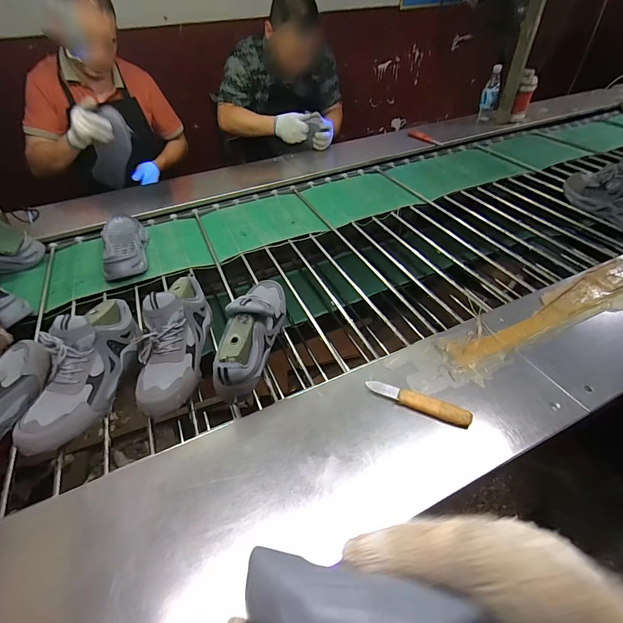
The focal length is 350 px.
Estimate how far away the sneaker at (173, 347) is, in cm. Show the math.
Edges: (179, 278), (168, 415)
Real span parallel to the image plane: about 25.1 cm
Apparent span = sqrt((179 - 168)^2 + (415 - 278)^2) = 137 px
Distance = focal length * real span / apparent span = 350 * 25.1 / 137 = 64.1 cm
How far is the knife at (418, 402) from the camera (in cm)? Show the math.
Edges: (365, 382), (472, 421)
Real span parallel to the image plane: about 18.1 cm
Apparent span = sqrt((472 - 365)^2 + (421 - 382)^2) = 114 px
Distance = focal length * real span / apparent span = 350 * 18.1 / 114 = 55.6 cm
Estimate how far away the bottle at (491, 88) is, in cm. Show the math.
Edges: (496, 63), (485, 121)
Real span parallel to the image plane: about 25.6 cm
Apparent span = sqrt((496 - 485)^2 + (121 - 63)^2) = 59 px
Distance = focal length * real span / apparent span = 350 * 25.6 / 59 = 151.9 cm
